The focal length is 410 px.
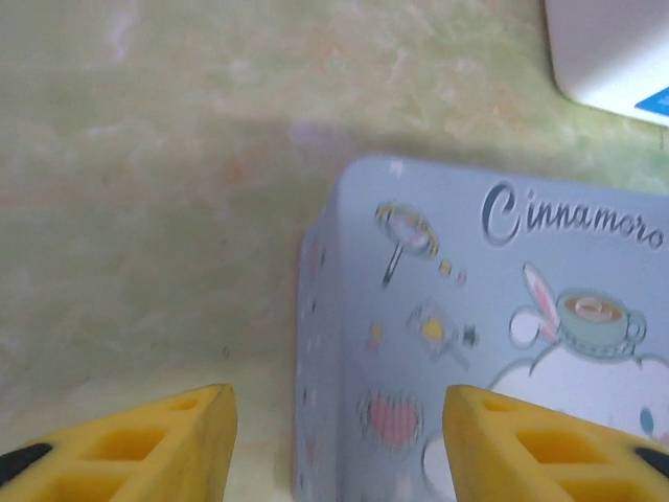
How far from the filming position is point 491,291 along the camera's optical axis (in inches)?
5.04

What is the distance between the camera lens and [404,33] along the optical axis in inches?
9.65

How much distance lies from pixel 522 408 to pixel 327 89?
0.189m

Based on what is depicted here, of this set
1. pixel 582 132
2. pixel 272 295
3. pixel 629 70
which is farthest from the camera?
pixel 582 132

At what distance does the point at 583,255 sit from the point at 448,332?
2.50 inches

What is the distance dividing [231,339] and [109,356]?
1.86 inches

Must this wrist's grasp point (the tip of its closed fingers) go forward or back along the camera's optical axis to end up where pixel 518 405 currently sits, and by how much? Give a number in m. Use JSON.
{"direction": "back", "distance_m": 0.018}

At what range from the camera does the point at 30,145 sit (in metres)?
0.171

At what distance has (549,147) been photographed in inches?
10.10

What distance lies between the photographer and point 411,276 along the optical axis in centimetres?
12.0

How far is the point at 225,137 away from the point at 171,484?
0.542 ft

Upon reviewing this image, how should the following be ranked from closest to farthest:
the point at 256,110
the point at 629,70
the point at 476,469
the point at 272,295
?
1. the point at 476,469
2. the point at 272,295
3. the point at 256,110
4. the point at 629,70

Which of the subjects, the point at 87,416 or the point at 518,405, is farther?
the point at 87,416

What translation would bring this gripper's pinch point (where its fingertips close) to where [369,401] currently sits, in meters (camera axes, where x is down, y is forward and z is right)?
(0.011, 0.015, 0.008)

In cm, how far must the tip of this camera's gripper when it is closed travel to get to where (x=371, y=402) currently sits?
2.0

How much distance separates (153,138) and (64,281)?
0.072m

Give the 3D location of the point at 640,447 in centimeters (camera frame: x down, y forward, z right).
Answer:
(3.0, 6.3, 4.7)

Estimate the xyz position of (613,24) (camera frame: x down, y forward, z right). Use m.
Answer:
(-0.125, 0.225, 0.154)

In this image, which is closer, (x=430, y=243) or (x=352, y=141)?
(x=430, y=243)

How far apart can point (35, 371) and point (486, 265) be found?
0.167 meters

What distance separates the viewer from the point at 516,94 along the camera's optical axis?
260mm

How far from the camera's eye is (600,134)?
0.273 m

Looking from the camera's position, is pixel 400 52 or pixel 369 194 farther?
pixel 400 52

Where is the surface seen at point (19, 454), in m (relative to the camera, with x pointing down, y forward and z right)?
(0.031, 0.062, -0.048)

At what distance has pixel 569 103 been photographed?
0.272 m

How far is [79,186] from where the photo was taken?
0.565ft

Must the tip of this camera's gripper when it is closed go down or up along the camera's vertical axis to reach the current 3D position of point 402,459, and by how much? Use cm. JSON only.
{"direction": "down", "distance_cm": 2.5}
